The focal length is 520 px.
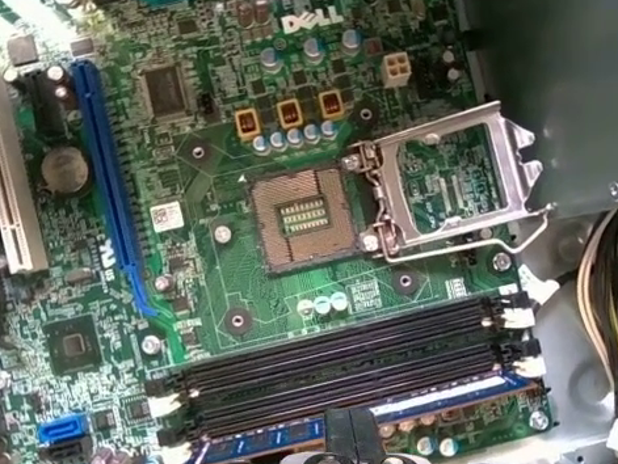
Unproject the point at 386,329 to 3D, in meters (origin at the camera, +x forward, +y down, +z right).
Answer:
(0.220, 0.042, 0.033)

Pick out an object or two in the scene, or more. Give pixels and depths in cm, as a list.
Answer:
- green motherboard (209, 289): 22.6 cm
- ram (450, 406): 18.2 cm
- open processor socket (306, 215): 22.8 cm

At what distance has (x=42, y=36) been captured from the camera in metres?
0.23

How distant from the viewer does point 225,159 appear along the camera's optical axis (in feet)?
0.75

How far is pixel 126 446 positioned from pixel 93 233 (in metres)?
0.09

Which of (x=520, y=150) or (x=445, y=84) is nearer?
(x=520, y=150)

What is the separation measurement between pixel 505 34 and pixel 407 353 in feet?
0.45

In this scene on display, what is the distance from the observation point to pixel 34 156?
228mm

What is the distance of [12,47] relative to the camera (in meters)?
0.23

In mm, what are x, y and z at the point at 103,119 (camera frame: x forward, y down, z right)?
(222, -47, -87)

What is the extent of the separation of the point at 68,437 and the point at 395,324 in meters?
0.15

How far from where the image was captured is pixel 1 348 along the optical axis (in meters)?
0.22

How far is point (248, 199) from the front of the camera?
0.750 feet

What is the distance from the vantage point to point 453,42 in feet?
0.76

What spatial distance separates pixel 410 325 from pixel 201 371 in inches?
3.59

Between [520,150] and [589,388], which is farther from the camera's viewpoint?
[589,388]

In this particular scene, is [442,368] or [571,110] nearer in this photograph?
[571,110]

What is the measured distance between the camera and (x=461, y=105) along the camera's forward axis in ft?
0.76
